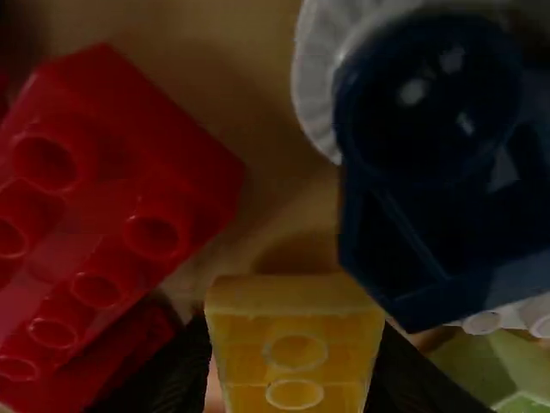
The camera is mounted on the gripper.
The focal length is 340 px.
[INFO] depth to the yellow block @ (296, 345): 6.9 centimeters
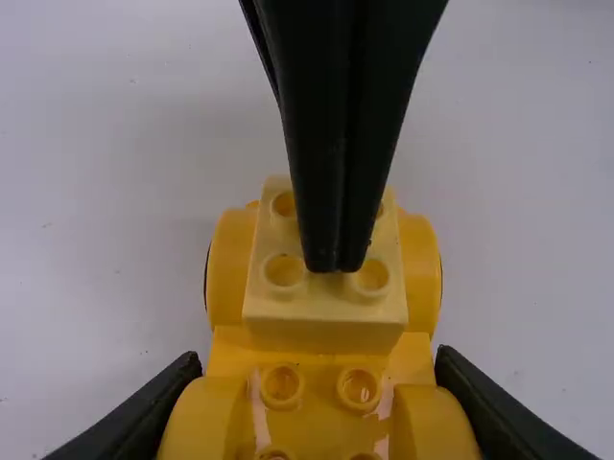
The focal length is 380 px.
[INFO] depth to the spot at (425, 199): 14.3 centimeters
